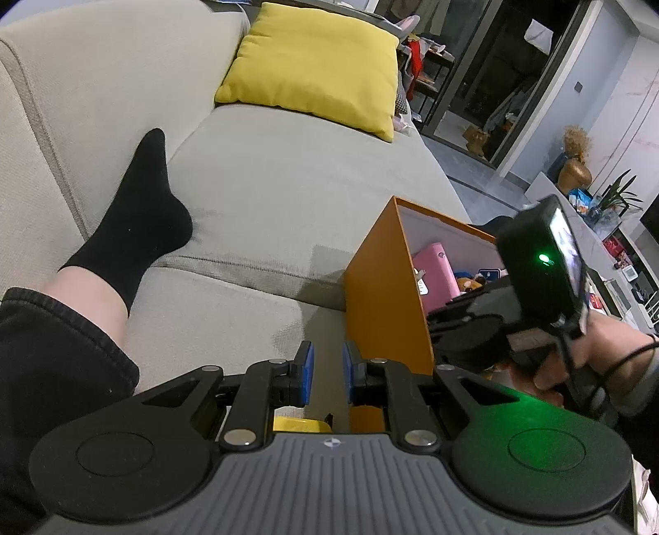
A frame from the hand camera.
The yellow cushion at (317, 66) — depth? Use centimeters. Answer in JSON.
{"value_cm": 61.7}

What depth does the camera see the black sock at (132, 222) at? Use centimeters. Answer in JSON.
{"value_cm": 26.8}

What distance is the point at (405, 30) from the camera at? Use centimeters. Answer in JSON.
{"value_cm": 110.8}

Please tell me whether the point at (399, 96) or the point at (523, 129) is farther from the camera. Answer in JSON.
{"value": "point at (523, 129)"}

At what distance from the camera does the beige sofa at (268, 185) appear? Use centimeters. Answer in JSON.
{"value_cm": 42.6}

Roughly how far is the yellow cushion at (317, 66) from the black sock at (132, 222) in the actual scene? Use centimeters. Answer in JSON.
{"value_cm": 60.0}

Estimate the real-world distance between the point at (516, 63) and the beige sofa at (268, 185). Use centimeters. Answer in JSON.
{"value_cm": 370.0}

